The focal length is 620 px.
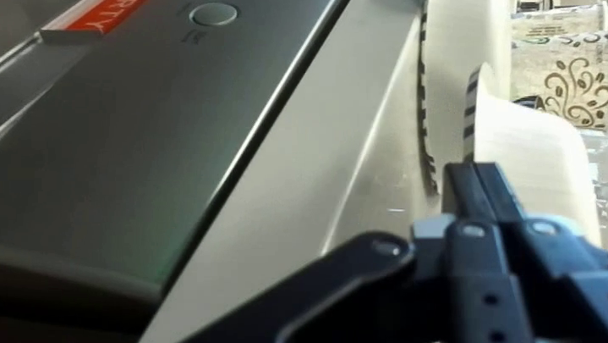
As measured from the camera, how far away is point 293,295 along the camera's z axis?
0.352ft

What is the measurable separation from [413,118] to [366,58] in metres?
0.040

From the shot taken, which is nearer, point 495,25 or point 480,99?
point 480,99

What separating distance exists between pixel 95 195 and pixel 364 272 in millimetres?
126

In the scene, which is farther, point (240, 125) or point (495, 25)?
point (495, 25)

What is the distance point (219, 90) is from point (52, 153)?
6.4 cm

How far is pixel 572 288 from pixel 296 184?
0.118 m

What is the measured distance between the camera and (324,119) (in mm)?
232

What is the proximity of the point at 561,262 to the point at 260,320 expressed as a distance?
5.5cm

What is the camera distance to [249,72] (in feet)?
0.849

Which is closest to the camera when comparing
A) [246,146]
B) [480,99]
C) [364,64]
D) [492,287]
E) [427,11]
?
[492,287]

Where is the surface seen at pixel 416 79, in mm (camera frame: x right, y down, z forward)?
(53, -43, 285)

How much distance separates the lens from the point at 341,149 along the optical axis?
21.7 cm

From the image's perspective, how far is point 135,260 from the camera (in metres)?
0.188

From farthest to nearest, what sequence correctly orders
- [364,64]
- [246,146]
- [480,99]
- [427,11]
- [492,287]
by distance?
[427,11] > [364,64] > [246,146] > [480,99] > [492,287]

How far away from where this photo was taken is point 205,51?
274 mm

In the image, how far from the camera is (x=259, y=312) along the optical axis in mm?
104

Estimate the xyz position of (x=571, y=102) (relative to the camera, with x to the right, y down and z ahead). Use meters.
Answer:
(0.210, -0.053, 0.468)

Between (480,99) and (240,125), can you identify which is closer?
(480,99)

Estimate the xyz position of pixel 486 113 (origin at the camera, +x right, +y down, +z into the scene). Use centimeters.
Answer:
(6.0, -1.9, 19.8)

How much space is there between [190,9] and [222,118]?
9.5 centimetres

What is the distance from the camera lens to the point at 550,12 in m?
0.574

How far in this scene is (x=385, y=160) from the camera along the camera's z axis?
0.780 feet
